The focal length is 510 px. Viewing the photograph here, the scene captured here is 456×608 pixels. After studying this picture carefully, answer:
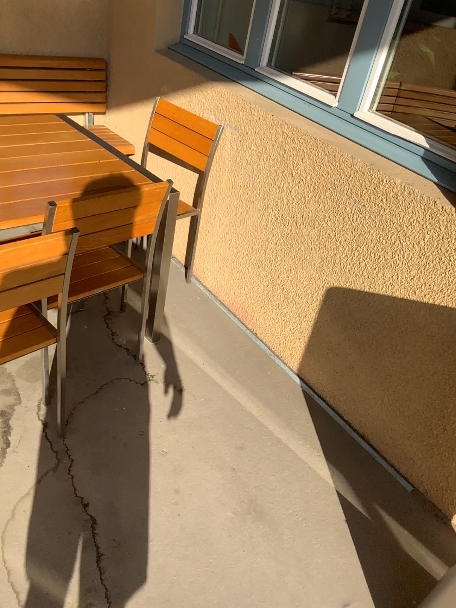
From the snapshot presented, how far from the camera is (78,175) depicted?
1.85 meters

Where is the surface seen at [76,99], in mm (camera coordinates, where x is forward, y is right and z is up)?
(3020, -913, 1209)

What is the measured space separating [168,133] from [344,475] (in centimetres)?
176

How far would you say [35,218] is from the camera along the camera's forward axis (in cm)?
150

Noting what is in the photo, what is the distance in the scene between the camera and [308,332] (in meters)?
2.19

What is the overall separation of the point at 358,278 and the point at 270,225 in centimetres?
51

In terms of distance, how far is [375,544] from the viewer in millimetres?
1684

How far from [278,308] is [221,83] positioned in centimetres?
107

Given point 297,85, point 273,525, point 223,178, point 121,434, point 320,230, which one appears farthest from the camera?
point 223,178

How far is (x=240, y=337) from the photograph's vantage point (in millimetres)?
2475

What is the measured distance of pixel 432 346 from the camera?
1707 mm

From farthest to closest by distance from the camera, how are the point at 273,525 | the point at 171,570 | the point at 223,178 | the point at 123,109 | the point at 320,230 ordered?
the point at 123,109 → the point at 223,178 → the point at 320,230 → the point at 273,525 → the point at 171,570

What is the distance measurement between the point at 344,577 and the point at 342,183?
1329mm

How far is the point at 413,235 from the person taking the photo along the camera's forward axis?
5.50 feet

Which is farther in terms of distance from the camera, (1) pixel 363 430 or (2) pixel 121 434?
(1) pixel 363 430

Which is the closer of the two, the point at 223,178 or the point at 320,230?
the point at 320,230

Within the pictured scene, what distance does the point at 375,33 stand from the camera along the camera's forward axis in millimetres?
1790

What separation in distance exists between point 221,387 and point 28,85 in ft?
6.72

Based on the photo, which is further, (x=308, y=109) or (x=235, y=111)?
(x=235, y=111)

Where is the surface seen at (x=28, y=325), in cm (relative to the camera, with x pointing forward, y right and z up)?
(157, -62, -7)

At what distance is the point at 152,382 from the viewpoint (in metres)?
2.11

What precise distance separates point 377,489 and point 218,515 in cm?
62

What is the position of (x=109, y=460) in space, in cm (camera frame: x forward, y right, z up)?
(176, -42, -55)
